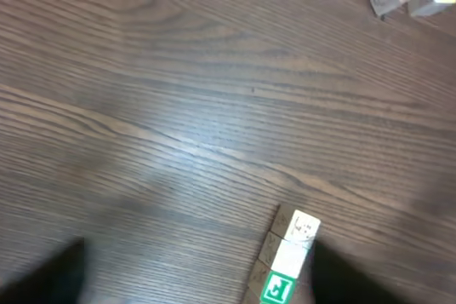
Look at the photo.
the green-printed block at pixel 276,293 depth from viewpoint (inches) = 10.1
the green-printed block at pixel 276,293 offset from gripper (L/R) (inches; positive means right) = 3.1
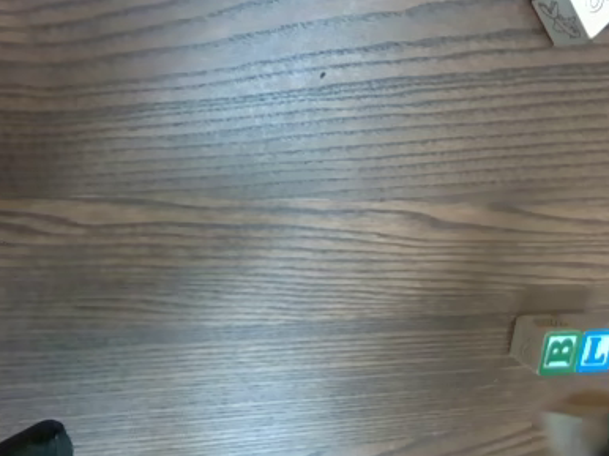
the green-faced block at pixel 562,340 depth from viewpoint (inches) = 12.9
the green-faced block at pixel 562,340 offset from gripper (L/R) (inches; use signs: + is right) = 5.8
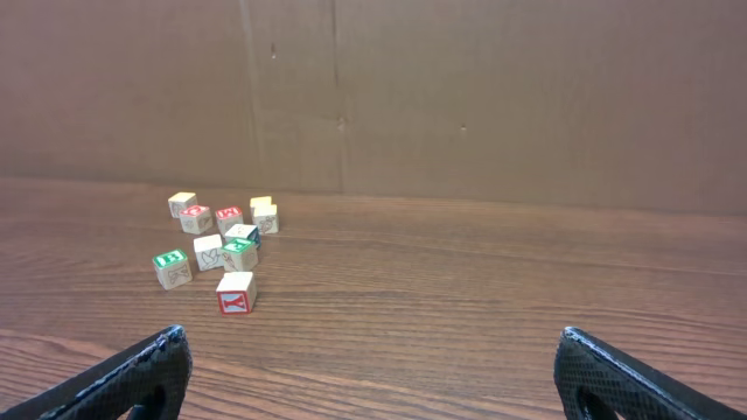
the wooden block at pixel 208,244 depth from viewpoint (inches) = 17.7
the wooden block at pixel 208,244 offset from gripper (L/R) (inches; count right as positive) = -7.7
